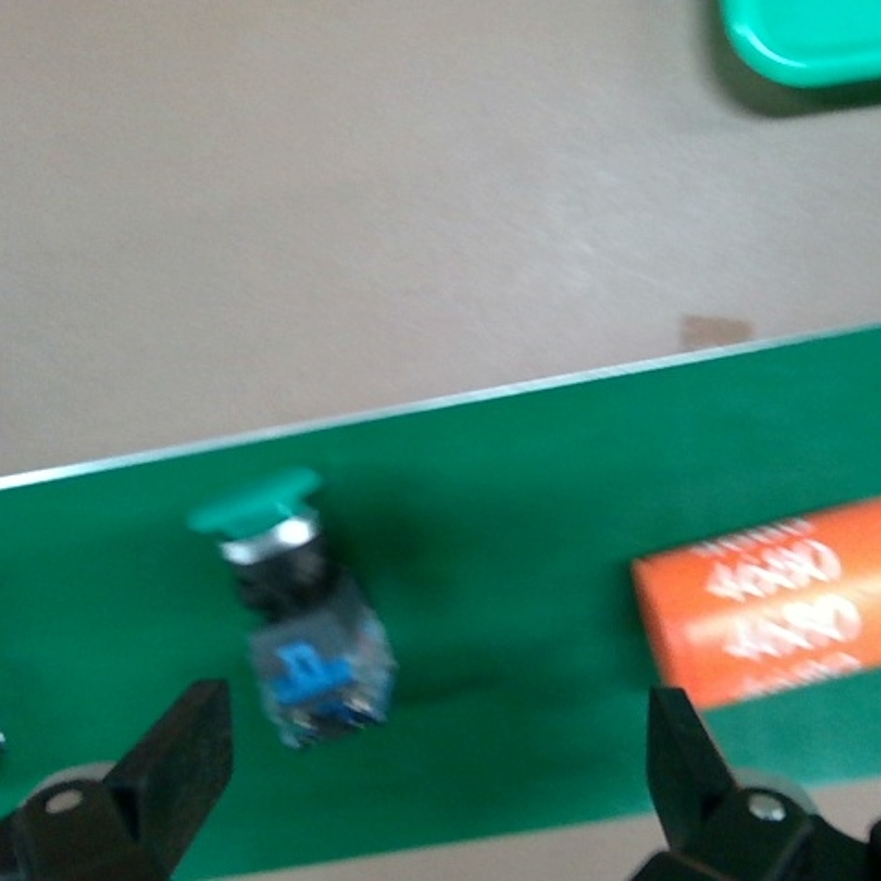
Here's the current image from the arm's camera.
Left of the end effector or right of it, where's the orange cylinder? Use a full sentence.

The lateral correction needed for the orange cylinder is to the right.

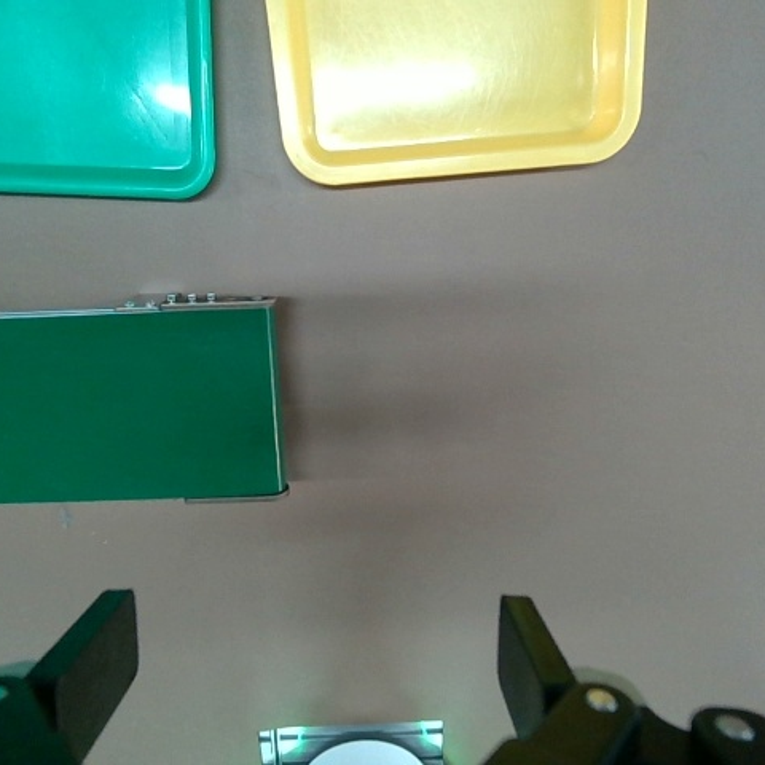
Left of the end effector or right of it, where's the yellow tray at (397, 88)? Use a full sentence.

The lateral correction needed for the yellow tray is to the right.

